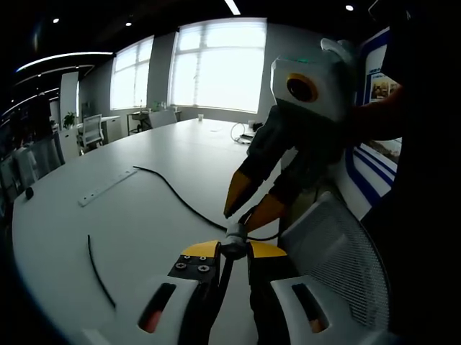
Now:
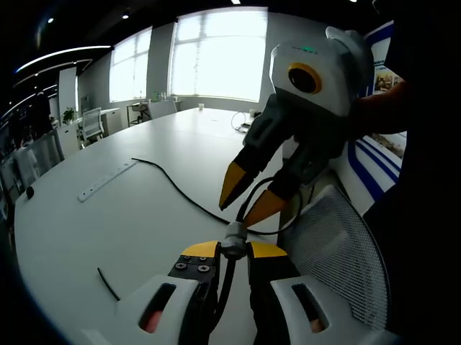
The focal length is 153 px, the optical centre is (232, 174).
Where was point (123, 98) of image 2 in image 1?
[124, 106]
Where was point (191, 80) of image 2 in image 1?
[191, 90]
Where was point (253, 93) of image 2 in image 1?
[252, 104]
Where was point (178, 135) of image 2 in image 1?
[178, 145]
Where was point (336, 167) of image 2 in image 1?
[334, 176]
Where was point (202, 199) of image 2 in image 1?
[202, 207]
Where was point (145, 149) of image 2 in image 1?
[146, 157]
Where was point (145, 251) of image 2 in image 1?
[147, 257]
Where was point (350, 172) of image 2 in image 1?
[347, 180]
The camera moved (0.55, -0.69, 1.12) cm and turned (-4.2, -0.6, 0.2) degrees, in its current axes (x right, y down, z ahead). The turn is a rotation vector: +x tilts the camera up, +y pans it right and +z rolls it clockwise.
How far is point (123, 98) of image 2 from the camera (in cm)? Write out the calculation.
Match in image 1: (124, 106)
Lens distortion: too large to triangulate
Depth ≈ 297.8 cm
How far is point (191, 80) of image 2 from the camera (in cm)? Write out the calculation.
Match in image 1: (191, 90)
Lens distortion: too large to triangulate
Depth ≈ 239.6 cm
